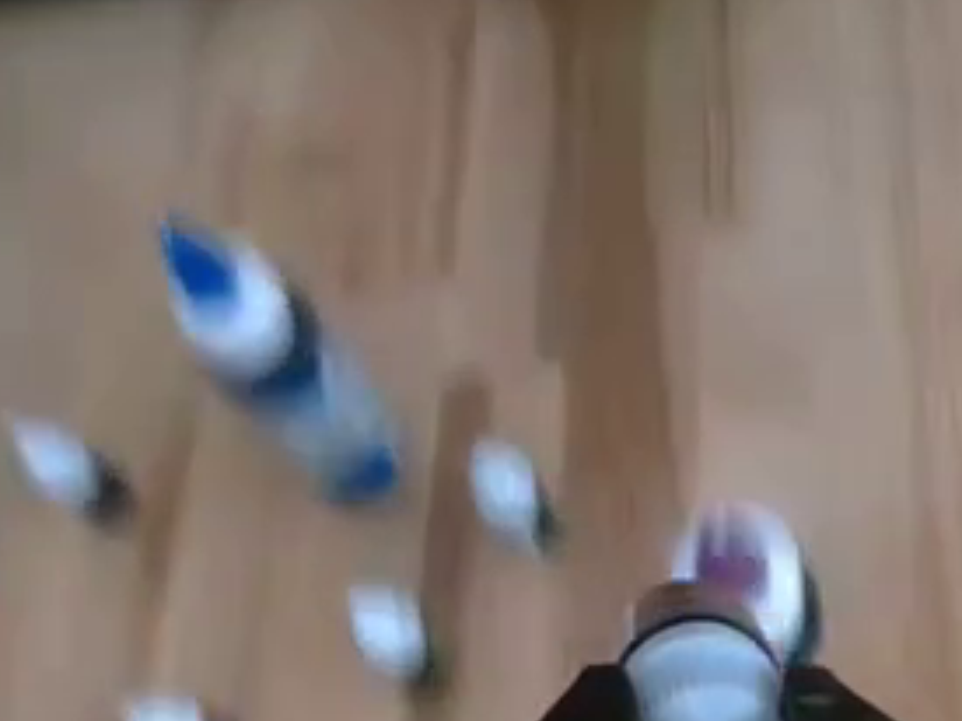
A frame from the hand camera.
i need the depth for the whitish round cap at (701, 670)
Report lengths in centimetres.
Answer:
I'd say 10.4 cm.
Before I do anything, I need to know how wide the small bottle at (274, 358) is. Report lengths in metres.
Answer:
Around 0.030 m, I'd say.
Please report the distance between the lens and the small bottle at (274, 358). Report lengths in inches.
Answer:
Somewhere near 12.0 in.
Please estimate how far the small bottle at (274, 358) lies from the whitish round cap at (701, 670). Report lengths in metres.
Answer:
0.229 m
